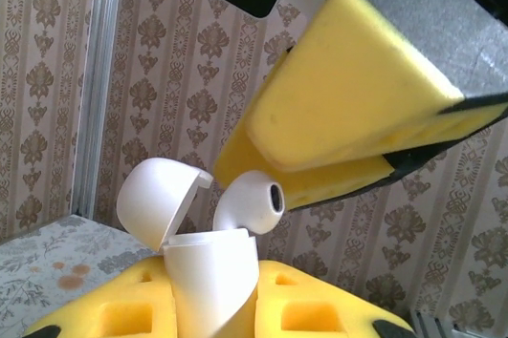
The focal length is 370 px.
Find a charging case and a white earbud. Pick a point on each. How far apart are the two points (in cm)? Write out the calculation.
Charging case: at (209, 296), depth ≈ 8.1 cm
White earbud: at (245, 201), depth ≈ 9.1 cm
Offset across the image ≈ 2.1 cm
Depth offset = 9.1 - 8.1 = 1.0 cm
Distance = √(offset across the image² + depth offset²) = √(2.1² + 1.0²) = 2.3 cm
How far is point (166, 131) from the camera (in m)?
0.812
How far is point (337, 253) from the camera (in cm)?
71.2
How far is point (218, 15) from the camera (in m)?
0.746
